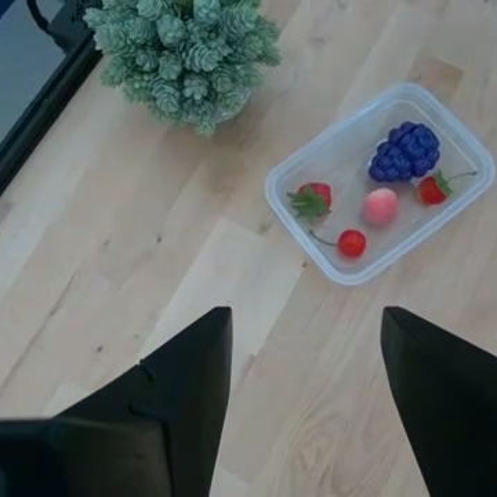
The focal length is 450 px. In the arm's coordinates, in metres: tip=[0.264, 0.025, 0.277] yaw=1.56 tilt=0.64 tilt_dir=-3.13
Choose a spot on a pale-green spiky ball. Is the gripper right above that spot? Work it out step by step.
Pale-green spiky ball: pixel (187, 51)
Going straight down, the gripper lands at: (289, 370)
Offset right in the picture ≈ -0.075 m
Offset up in the picture ≈ 0.228 m
Picture right, in the arm's axes = (cos(yaw), sin(yaw)) = (cos(1.56), sin(1.56)) = (0.011, 1.000)
Picture up, in the arm's axes = (-sin(yaw), cos(yaw)) = (-1.000, 0.011)
Move = offset right × picture right + offset up × picture up = -0.075 × (0.011, 1.000) + 0.228 × (-1.000, 0.011) = (-0.229, -0.072) m
New position = tip + move = (0.264, 0.025) + (-0.229, -0.072) = (0.035, -0.047) m
Length of the move = √((-0.229)² + (-0.072)²) = 0.240 m
Lined up (within 0.02 m)? 0.240 ≥ 0.02, so no
